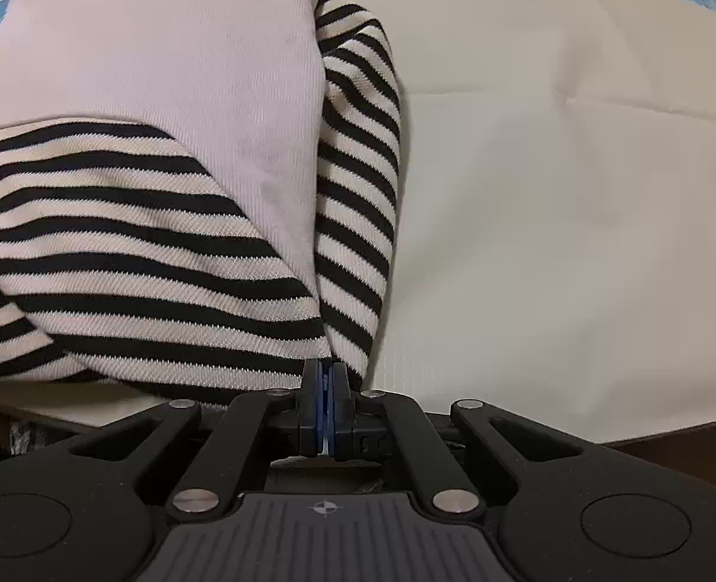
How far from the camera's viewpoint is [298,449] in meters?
0.093

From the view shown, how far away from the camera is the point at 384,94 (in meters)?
0.214

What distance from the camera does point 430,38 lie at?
262 mm

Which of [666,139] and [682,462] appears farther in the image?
[666,139]

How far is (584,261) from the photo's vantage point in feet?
0.657

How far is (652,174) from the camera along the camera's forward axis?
0.710 ft

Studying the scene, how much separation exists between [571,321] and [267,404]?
154mm

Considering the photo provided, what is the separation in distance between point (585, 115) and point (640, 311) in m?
0.125

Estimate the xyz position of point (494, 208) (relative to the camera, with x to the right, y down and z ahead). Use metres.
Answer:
(0.069, -0.041, 0.213)

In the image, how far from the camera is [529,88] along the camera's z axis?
24.2 centimetres

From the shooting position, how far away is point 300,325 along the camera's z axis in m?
0.171

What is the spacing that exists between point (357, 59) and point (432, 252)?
0.106 metres

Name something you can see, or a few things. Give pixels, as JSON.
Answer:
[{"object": "garment", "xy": [143, 121]}]

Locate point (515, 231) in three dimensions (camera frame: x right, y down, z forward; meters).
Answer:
(0.078, -0.028, 0.208)

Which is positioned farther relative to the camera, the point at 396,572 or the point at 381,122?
the point at 381,122

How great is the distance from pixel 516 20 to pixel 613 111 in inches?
4.04

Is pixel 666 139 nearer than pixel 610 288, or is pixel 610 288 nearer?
pixel 610 288

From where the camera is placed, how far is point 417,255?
0.206m
